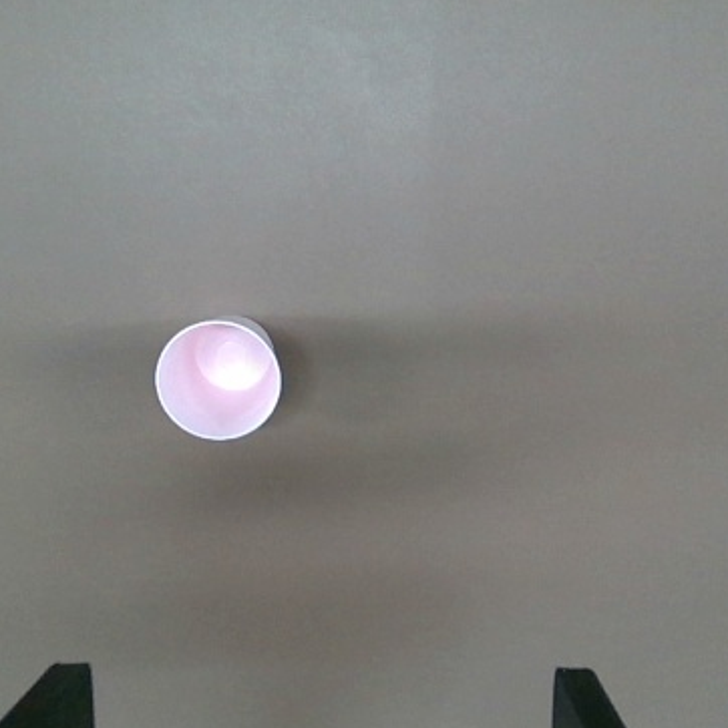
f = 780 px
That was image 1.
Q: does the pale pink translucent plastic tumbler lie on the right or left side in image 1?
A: left
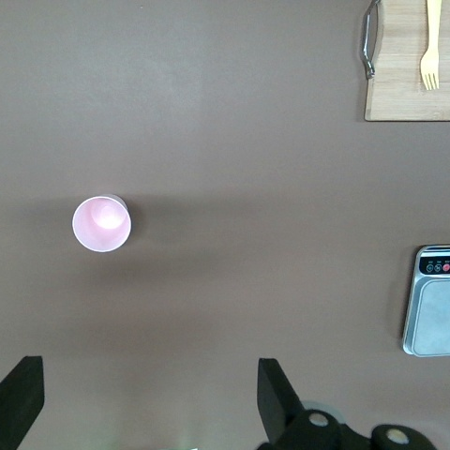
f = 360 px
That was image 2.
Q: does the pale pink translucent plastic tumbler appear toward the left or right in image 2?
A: left
